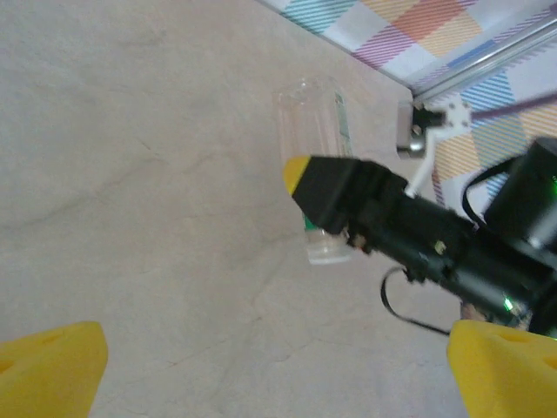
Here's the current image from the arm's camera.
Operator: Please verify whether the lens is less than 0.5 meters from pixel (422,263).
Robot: Yes
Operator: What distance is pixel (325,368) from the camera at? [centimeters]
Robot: 39 centimeters
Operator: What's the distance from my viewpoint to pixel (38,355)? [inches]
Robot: 3 inches
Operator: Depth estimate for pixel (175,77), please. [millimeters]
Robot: 356 millimeters
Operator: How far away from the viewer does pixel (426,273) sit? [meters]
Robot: 0.25 meters
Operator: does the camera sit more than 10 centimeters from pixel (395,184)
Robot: Yes
